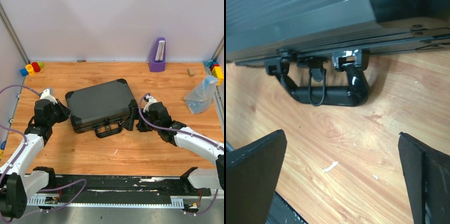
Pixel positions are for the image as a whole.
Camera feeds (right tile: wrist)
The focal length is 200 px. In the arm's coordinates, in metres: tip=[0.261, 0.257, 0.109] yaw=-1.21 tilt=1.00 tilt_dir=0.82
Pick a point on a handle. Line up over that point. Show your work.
Handle: pixel (326, 91)
Where the gripper would land: (391, 124)
Gap right in the picture ≈ -0.076 m
Gap up in the picture ≈ 0.039 m
Picture right, in the arm's axes = (cos(yaw), sin(yaw)) = (cos(-1.21), sin(-1.21)) = (0.353, -0.936)
Picture up, in the arm's axes = (-sin(yaw), cos(yaw)) = (0.936, 0.353)
Move = gap right * picture right + gap up * picture up = -0.076 * (0.353, -0.936) + 0.039 * (0.936, 0.353) = (0.010, 0.085) m
Target = tip + move = (0.261, 0.257) + (0.010, 0.085) = (0.271, 0.342) m
Distance to move = sqrt(0.010^2 + 0.085^2) = 0.086 m
Lined up before the move (within 0.02 m)? 0.086 >= 0.02, so no
